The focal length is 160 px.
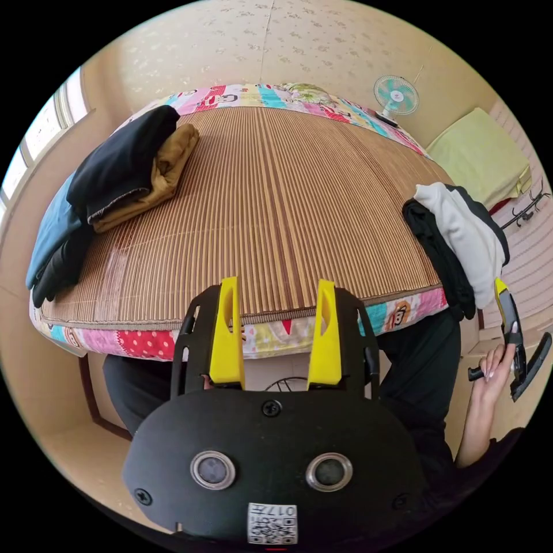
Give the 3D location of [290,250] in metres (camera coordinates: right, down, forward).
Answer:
(0.015, -0.045, 0.233)

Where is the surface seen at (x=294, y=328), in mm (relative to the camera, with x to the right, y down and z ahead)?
(19, 61, 209)

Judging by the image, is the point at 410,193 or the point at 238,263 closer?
the point at 238,263

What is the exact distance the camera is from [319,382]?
61 millimetres

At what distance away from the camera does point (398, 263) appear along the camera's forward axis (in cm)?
24.4

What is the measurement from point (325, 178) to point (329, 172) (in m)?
0.032

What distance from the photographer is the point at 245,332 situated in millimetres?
202

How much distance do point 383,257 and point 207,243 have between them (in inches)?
11.33

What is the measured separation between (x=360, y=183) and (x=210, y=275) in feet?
1.224

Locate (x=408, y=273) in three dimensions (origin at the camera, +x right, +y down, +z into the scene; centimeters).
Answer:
(23.4, -1.4, 23.9)

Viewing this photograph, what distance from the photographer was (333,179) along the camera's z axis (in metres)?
0.299

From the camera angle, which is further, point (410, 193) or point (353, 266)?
point (410, 193)

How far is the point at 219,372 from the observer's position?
2.46 inches

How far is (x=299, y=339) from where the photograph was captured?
21.1cm

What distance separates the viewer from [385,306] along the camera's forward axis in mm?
221

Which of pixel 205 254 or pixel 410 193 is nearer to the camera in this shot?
pixel 205 254

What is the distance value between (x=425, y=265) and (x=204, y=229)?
1.385ft

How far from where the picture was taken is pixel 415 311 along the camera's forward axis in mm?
231

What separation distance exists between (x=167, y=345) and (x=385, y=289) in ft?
1.109

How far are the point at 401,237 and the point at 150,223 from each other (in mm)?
490

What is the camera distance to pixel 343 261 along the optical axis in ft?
0.768
